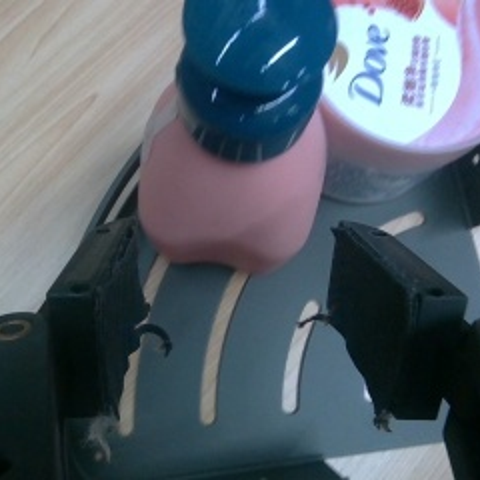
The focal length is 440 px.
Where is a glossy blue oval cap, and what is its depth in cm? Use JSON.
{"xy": [259, 43], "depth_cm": 9.7}
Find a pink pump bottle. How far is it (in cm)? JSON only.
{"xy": [233, 167], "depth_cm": 12.4}
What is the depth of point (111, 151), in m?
0.244
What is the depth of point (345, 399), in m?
0.214
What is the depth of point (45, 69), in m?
0.256
